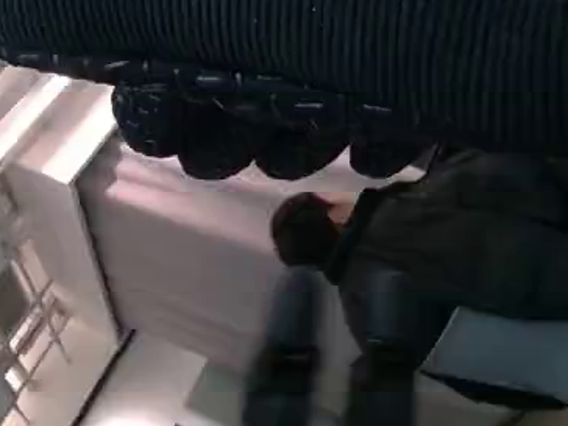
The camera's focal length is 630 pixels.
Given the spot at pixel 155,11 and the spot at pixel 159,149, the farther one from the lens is the spot at pixel 159,149.
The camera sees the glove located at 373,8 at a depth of 5.9 cm.
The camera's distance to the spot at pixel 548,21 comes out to 5.5 cm.
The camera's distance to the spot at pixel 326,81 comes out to 6.3 cm.
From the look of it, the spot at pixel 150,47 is 6.8 cm from the camera.
